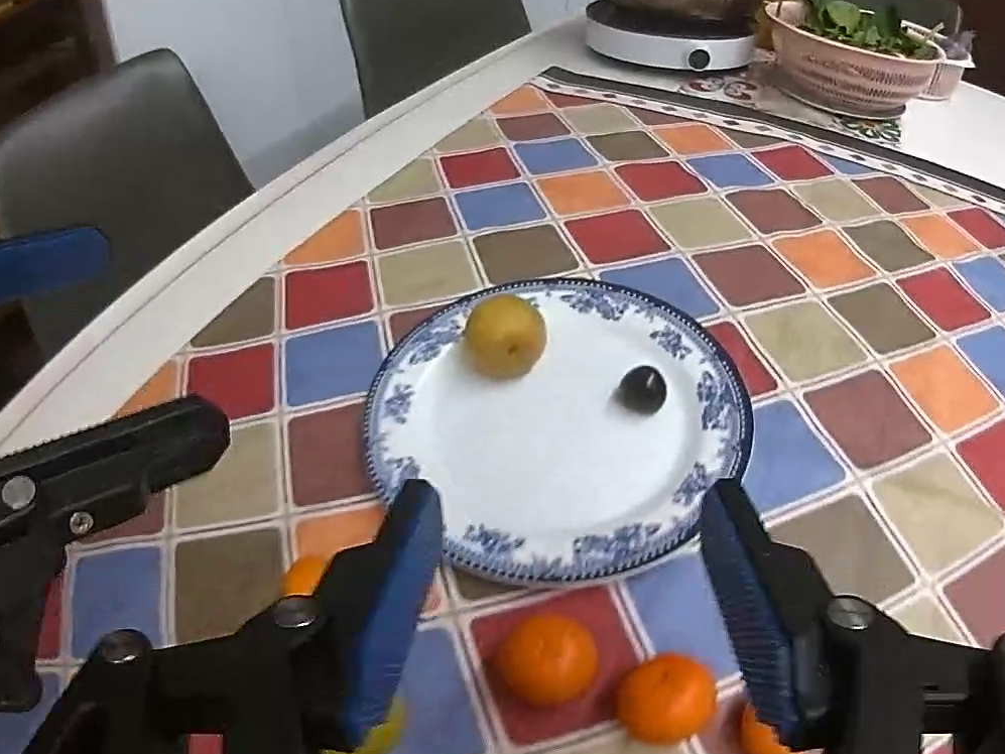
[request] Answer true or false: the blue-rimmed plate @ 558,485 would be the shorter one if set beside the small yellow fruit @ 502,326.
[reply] false
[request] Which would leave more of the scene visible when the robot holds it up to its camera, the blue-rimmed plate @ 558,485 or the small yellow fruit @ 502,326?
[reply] the small yellow fruit
